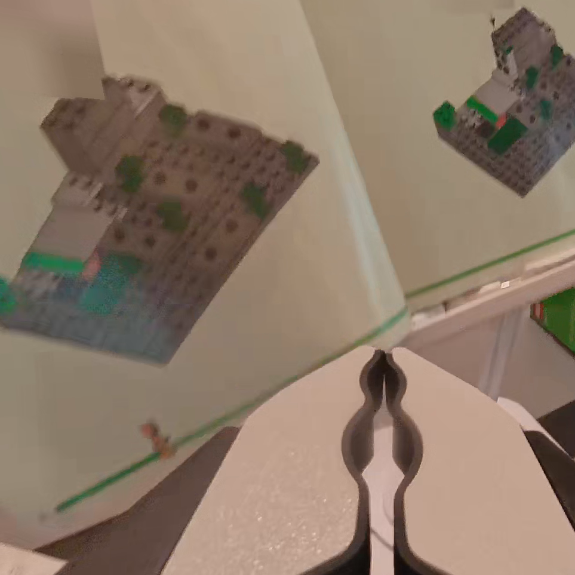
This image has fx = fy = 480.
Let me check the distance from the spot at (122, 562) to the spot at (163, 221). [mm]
107 mm.

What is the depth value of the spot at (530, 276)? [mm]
212 mm.

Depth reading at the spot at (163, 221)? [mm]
158 mm.

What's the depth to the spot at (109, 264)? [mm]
160 mm.

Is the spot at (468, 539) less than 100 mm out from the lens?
Yes.

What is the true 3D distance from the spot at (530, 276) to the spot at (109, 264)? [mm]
171 mm.

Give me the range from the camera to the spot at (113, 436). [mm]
162 mm.

